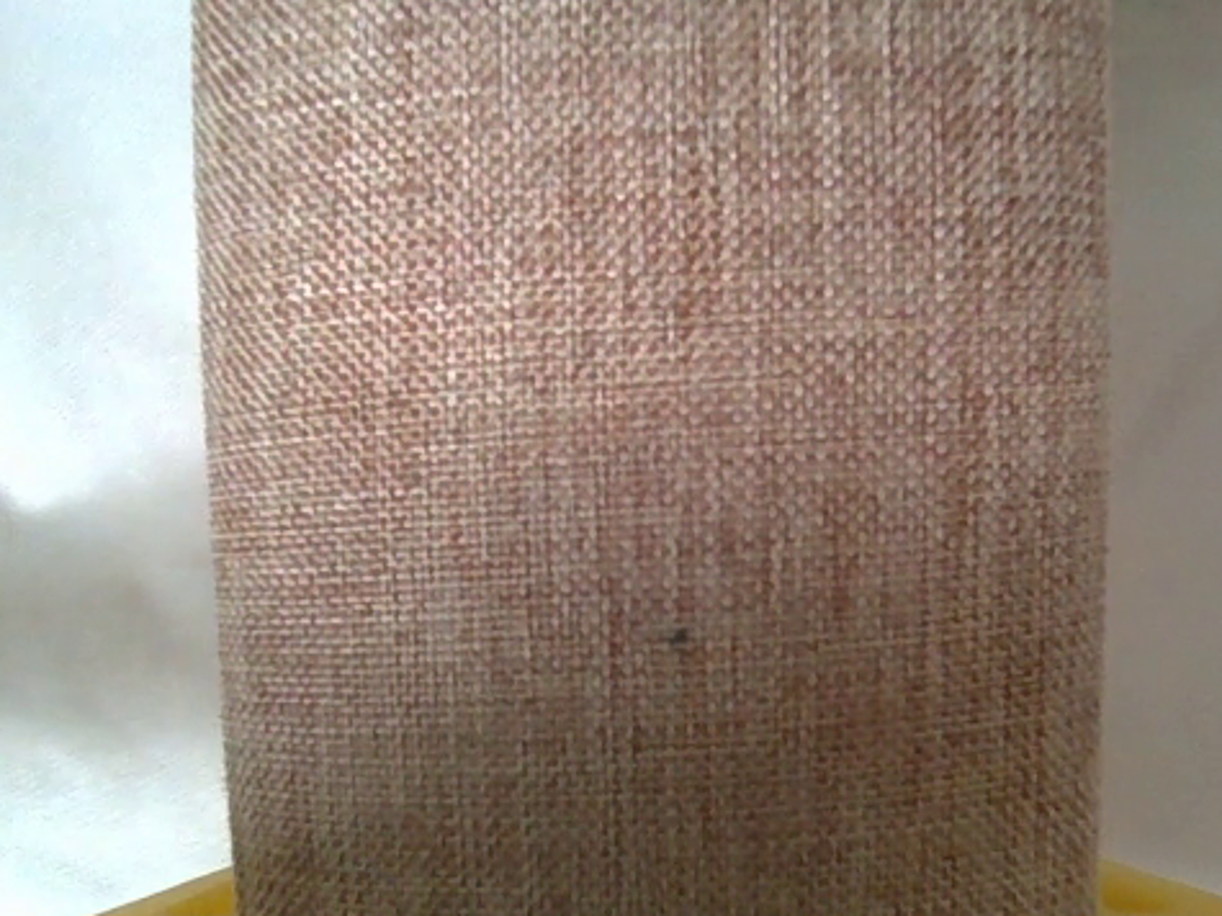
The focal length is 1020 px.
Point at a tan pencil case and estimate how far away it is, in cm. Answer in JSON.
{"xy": [657, 503], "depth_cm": 6.0}
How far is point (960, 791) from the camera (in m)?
0.062
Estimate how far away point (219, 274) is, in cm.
6.5
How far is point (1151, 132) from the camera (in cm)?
13.4
